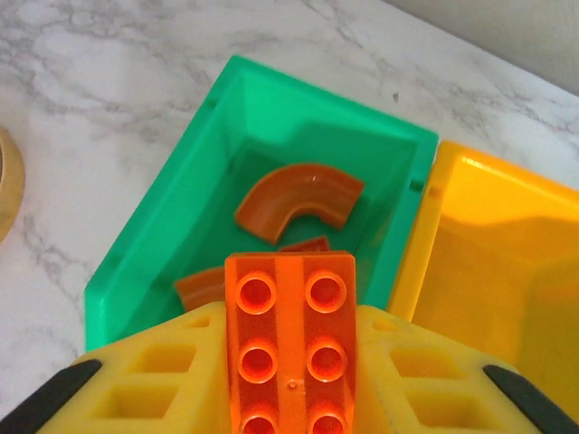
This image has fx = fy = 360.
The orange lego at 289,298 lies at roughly 7.9 centimetres from the camera.
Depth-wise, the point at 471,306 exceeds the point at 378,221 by 3.1 centimetres.
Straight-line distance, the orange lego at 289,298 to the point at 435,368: 3.3 centimetres.
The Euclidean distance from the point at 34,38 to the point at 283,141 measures 22.7 centimetres.
